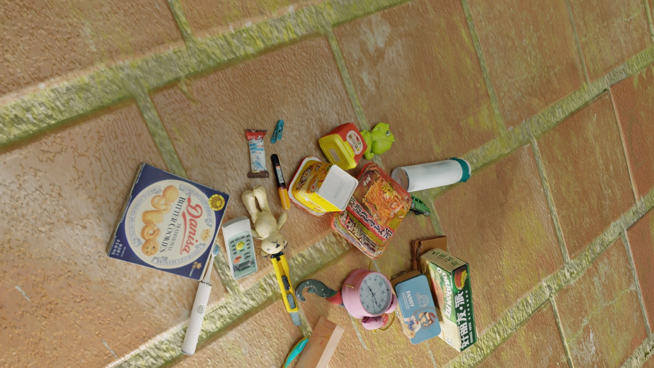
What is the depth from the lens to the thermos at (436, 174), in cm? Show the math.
Edges: (395, 181), (471, 168)
True size parallel to the image plane ≈ 19.6 cm
Apparent size = √((471 − 395)² + (181 − 168)²) = 77 px
Focal length ≈ 470 px
Depth = focal length × true size ÷ apparent size = 470 × 19.6 ÷ 77 = 119.6 cm
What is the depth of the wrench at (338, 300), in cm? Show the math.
Edges: (295, 290), (387, 317)
True size parallel to the image plane ≈ 22.6 cm
Apparent size = √((387 − 295)² + (317 − 290)²) = 96 px
Depth = focal length × true size ÷ apparent size = 470 × 22.6 ÷ 96 = 110.6 cm
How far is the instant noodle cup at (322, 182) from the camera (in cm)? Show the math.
Edges: (294, 173), (348, 202)
True size parallel to the image plane ≈ 13.3 cm
Apparent size = √((348 − 294)² + (202 − 173)²) = 61 px
Depth = focal length × true size ÷ apparent size = 470 × 13.3 ÷ 61 = 102.5 cm
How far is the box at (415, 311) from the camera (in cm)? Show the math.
Edges: (405, 272), (424, 341)
True size parallel to the image plane ≈ 17.9 cm
Apparent size = √((424 − 405)² + (341 − 272)²) = 72 px
Depth = focal length × true size ÷ apparent size = 470 × 17.9 ÷ 72 = 116.8 cm
